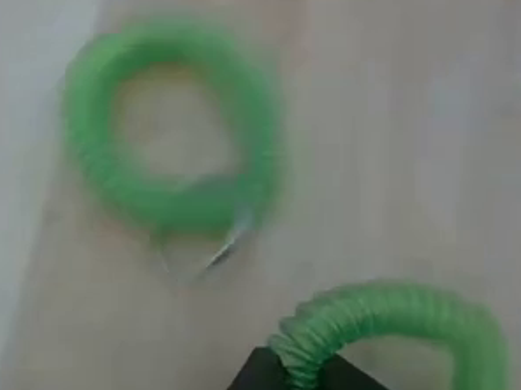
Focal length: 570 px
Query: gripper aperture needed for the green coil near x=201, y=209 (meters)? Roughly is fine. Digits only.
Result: 0.05
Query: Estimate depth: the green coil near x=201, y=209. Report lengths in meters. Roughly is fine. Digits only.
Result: 0.12
